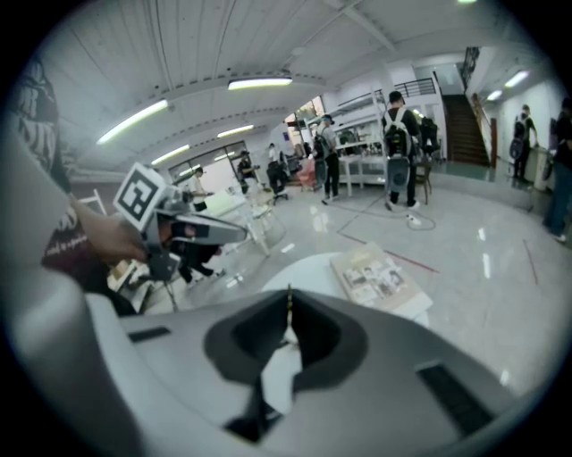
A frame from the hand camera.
Along the camera's viewing axis, the spot at (391, 203) is 183cm out.
The spot at (332, 209) sits 235cm from the camera.
The distance between the lens and the spot at (351, 267) is 37cm.
The 3D distance between the spot at (217, 263) and the spot at (351, 267) comes to 216cm.
Ranking the spot at (309, 225) and the spot at (178, 206) by depth, the farther comes out as the spot at (309, 225).
